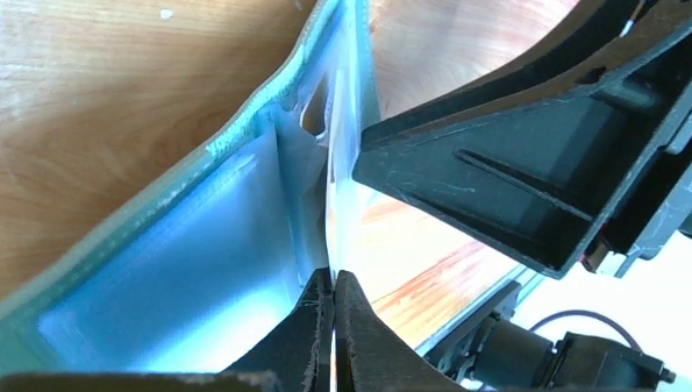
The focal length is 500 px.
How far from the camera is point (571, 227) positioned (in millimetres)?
169

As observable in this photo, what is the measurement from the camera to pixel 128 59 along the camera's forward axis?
12.0 centimetres

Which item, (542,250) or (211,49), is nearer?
(211,49)

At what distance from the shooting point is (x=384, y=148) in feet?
0.56

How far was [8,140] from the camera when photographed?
0.10 m

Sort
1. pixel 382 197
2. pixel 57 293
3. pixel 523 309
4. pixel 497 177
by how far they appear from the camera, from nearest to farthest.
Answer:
pixel 57 293 → pixel 497 177 → pixel 382 197 → pixel 523 309

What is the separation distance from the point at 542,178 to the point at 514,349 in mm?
305

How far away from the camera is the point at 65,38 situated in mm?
108

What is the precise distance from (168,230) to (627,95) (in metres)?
0.14

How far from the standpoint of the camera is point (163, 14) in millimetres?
124

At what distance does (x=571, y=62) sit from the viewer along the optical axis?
0.20 meters

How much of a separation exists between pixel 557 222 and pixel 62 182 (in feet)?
0.49

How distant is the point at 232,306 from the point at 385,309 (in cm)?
14.6

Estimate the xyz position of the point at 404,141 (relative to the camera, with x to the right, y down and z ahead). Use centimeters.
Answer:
(1.9, -1.8, 16.9)

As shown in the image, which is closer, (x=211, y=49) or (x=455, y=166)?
(x=211, y=49)

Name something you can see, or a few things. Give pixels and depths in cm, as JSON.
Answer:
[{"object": "card holder", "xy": [185, 273], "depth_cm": 14.8}, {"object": "wooden table", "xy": [11, 87], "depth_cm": 10.2}]

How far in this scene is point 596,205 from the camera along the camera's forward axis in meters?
0.16

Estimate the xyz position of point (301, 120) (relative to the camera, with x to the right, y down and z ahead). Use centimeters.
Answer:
(-1.5, -2.5, 16.8)
